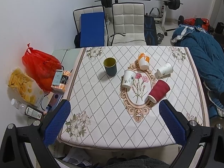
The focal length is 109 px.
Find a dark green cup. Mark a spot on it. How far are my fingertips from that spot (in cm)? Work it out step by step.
Where the fingertips would meet: at (113, 96), depth: about 13.1 cm
Dark green cup: at (110, 66), depth: about 64.7 cm
Forward = object depth - fingertip depth = 64.7 - 13.1 = 51.6 cm
Right of the fingertips: about -2.2 cm
Down from the fingertips: about -4.6 cm
Distance = sqrt(forward^2 + right^2 + down^2) = sqrt(51.6^2 + (-2.2)^2 + (-4.6)^2) = 51.9 cm
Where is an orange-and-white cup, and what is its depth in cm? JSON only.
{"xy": [143, 61], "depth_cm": 63.8}
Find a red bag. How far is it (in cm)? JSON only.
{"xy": [40, 66], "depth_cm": 57.7}
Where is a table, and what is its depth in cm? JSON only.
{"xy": [106, 125], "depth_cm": 50.0}
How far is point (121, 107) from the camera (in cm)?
55.2
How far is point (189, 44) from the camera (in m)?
1.369
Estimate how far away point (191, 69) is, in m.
0.637
